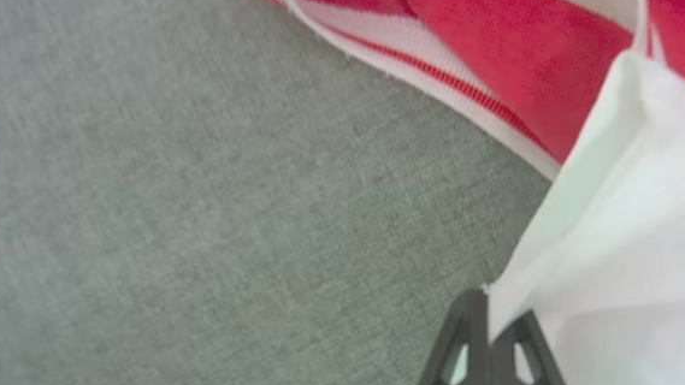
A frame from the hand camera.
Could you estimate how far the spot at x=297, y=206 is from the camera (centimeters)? roughly 15.2 cm
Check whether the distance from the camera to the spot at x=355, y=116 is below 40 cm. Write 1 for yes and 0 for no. 1
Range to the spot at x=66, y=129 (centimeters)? roughly 17.6 cm
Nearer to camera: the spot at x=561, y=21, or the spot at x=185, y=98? the spot at x=561, y=21
